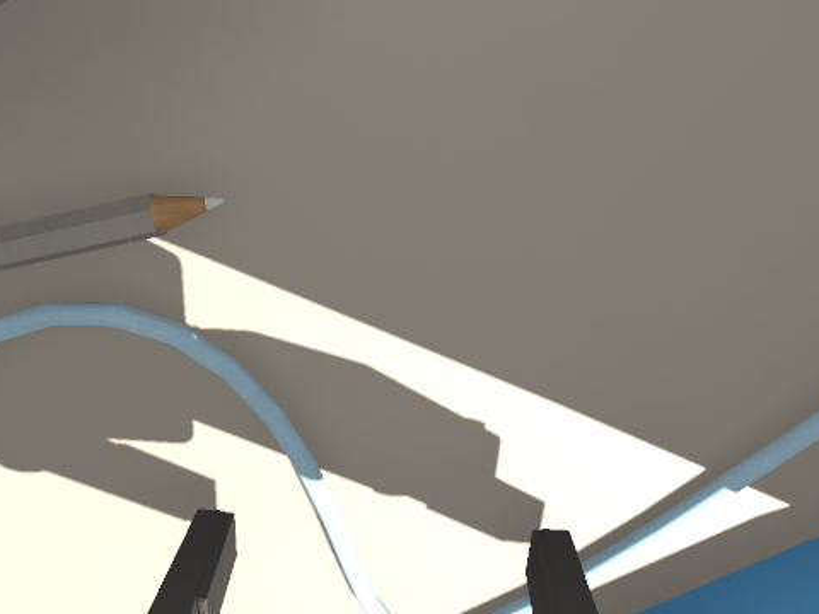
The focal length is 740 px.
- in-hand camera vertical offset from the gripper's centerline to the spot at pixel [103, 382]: up by 34 mm
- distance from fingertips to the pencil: 89 mm
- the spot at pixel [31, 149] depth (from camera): 126 mm
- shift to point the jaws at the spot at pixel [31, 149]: left by 59 mm and up by 80 mm
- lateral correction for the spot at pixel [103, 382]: left
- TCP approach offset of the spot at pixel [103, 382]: 6 mm
